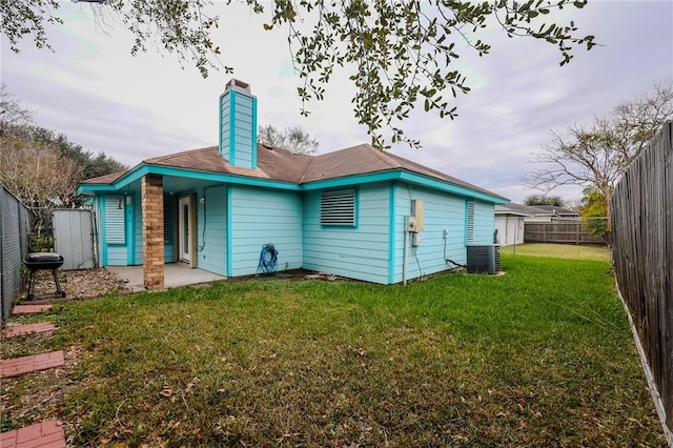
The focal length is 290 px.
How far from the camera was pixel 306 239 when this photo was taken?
26.9ft

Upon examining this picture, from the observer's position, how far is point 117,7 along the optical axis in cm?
325

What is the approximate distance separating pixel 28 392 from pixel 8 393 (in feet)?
0.44

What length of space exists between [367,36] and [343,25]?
29cm

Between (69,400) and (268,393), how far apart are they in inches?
58.3

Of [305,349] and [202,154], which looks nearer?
[305,349]

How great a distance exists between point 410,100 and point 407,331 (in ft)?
9.19

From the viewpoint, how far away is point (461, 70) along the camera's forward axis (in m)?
1.96

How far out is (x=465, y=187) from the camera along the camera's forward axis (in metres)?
8.42

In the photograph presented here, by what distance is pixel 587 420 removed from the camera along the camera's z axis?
2.10 metres

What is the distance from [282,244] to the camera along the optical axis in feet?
25.7

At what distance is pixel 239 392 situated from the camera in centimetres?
235

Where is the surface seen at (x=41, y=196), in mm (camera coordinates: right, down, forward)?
(-15025, -1419, 14844)

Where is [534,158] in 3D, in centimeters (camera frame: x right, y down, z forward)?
(1397, -463, 2053)

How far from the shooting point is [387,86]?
2.26 metres

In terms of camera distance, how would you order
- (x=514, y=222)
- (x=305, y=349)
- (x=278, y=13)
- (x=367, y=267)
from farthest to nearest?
(x=514, y=222) > (x=367, y=267) > (x=305, y=349) > (x=278, y=13)

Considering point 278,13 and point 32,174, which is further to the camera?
point 32,174

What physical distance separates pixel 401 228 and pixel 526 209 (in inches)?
1104

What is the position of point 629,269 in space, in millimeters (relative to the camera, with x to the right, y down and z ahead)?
(3922, 613, 3902)

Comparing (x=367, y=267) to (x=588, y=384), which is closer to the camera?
(x=588, y=384)

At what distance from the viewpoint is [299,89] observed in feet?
8.21

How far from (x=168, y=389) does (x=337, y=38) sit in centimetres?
321

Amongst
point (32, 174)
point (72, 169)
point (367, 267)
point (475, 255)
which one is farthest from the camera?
point (72, 169)
